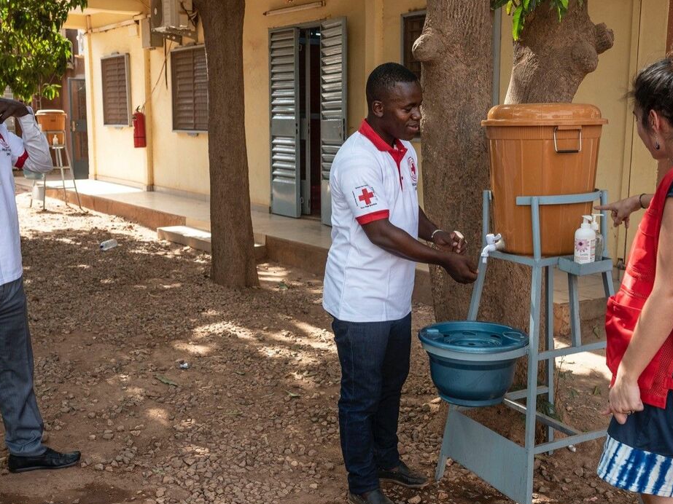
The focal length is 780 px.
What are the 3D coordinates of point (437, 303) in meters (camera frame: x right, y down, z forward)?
(0.50, 0.26, 3.83)

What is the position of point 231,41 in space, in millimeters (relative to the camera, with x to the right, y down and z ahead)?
(-910, -1834, 6786)

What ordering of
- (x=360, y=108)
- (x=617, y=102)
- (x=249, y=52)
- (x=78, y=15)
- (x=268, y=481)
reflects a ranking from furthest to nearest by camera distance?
(x=78, y=15) > (x=249, y=52) > (x=360, y=108) > (x=617, y=102) > (x=268, y=481)

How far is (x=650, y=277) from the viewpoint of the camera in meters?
2.07

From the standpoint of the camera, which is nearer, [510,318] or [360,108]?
[510,318]

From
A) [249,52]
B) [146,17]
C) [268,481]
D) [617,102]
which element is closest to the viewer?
[268,481]

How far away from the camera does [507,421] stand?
3658 mm

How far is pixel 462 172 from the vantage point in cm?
354

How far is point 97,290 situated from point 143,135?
6.55 m

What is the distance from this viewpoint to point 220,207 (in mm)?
7010

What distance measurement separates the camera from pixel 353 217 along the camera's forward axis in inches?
116

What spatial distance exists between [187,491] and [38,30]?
685 cm

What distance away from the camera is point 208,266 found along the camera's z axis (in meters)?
8.12

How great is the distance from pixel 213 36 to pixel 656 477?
565 centimetres

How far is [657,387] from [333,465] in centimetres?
197

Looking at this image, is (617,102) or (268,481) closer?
(268,481)

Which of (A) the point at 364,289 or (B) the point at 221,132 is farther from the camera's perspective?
(B) the point at 221,132

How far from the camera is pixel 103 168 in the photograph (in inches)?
600

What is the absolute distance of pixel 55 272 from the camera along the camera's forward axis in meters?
8.03

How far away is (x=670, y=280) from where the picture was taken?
1931 mm

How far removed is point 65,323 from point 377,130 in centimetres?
396

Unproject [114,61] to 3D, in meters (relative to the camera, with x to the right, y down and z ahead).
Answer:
(-4.07, -3.50, 14.44)

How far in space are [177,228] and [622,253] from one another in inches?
223
